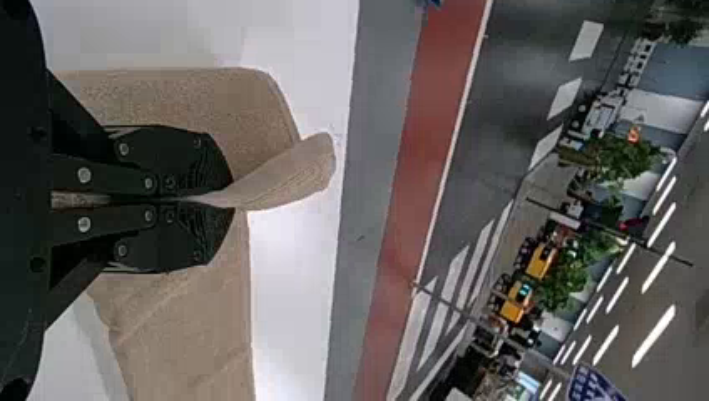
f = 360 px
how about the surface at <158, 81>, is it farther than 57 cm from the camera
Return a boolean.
False

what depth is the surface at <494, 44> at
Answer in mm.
Close to 2930 mm.

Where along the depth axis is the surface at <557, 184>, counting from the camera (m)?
I'd estimate 8.016 m.

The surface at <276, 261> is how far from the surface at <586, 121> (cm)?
I get 881.7 cm.

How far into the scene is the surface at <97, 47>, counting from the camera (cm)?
It's about 25.4 cm away.

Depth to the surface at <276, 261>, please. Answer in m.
0.507 m.

